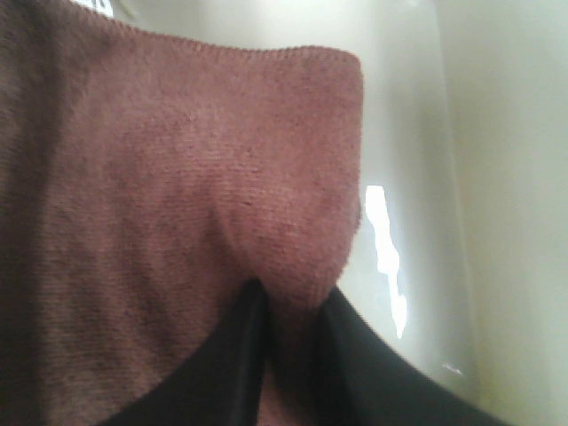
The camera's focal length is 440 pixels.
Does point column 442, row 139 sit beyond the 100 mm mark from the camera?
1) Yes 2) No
1
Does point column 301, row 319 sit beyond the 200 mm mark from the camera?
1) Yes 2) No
2
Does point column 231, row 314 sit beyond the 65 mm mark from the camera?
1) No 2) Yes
2
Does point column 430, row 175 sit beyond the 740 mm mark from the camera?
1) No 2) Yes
1
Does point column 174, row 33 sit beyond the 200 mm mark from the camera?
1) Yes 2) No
1
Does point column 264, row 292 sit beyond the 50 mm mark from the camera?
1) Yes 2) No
1
